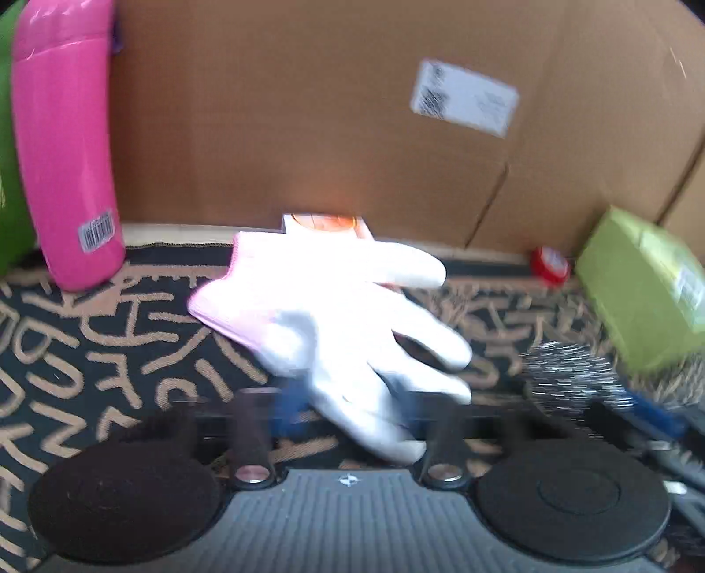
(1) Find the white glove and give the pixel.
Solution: (353,318)
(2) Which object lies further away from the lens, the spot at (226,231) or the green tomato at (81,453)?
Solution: I can't see the green tomato here.
